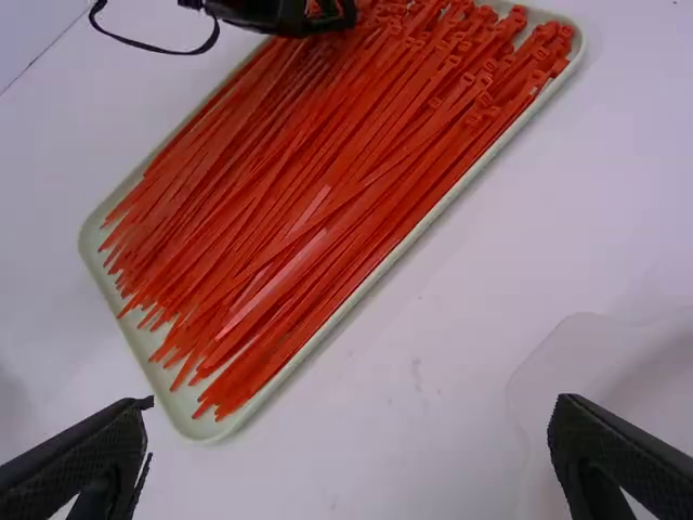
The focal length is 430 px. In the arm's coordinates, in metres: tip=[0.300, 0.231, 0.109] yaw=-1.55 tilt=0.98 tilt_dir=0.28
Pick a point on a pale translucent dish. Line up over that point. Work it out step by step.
Pale translucent dish: pixel (628, 347)
Going straight down, the gripper lands at: (452, 455)
Gap right in the image ~ 0.081 m
Gap up in the image ~ 0.036 m
Image right, in the arm's axes = (cos(yaw), sin(yaw)) = (cos(-1.55), sin(-1.55)) = (0.021, -1.000)
Image up, in the arm's axes = (-sin(yaw), cos(yaw)) = (1.000, 0.021)
Move = gap right * image right + gap up * image up = 0.081 * (0.021, -1.000) + 0.036 * (1.000, 0.021) = (0.038, -0.080) m
New position = tip + move = (0.300, 0.231) + (0.038, -0.080) = (0.338, 0.151) m
Distance to move = sqrt(0.038**2 + (-0.080)**2) = 0.089 m
Lined up to begin with (within 0.02 m)? 0.089 >= 0.02, so no
